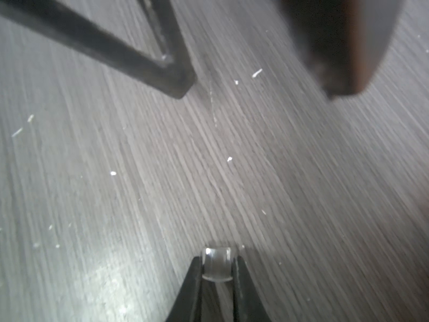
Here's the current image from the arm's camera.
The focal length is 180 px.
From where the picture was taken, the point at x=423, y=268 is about 9.8 cm away.
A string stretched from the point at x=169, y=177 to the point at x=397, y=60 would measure 19.7 cm.
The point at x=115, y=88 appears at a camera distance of 13.0 cm.
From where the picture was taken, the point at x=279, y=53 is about 14.1 cm away.
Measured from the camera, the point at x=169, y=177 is 11.2 cm away.
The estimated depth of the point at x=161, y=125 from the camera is 12.2 cm.
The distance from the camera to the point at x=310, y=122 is 12.4 cm.
